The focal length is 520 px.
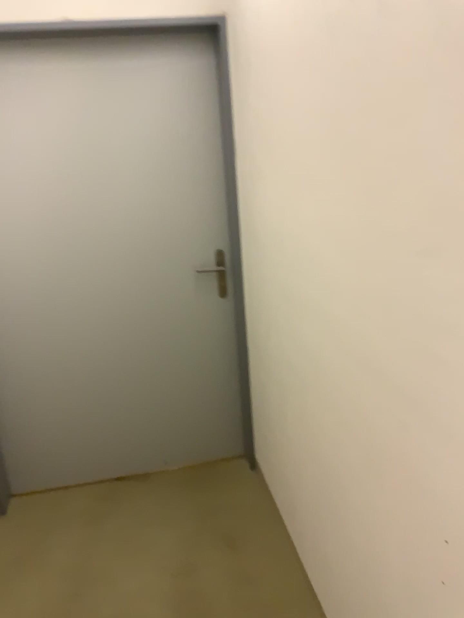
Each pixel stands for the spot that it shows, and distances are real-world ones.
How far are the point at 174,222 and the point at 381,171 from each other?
147cm

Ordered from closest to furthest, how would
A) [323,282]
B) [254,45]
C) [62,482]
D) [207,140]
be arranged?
[323,282], [254,45], [207,140], [62,482]

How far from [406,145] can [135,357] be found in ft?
5.95

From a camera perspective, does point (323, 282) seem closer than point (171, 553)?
Yes

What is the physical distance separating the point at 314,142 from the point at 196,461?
1.84 meters

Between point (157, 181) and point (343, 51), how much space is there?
51.5 inches

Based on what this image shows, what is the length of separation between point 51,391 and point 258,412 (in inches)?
37.8

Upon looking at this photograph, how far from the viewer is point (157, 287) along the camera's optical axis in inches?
93.2

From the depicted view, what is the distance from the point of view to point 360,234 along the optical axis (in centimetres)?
109

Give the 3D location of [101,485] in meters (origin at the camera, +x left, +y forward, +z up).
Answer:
(0.63, 2.52, -0.89)

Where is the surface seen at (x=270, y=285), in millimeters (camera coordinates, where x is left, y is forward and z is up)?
(-143, 1868, 62)

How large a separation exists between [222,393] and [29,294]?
1.01m

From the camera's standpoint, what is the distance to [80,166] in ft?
7.11

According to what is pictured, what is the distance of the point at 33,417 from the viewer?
2.41 metres

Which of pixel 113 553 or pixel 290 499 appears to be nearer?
pixel 290 499

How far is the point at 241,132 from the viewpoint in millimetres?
2002

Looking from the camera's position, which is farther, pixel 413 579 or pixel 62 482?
pixel 62 482

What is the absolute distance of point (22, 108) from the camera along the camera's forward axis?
2074 mm

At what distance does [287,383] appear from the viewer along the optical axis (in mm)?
1788

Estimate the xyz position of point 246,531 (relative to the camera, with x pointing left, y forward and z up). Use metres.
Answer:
(-0.06, 2.14, -0.95)

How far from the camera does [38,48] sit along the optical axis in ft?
6.63

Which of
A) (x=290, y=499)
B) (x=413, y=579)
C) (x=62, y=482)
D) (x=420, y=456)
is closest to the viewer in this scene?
(x=420, y=456)

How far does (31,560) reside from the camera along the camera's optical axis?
207 centimetres
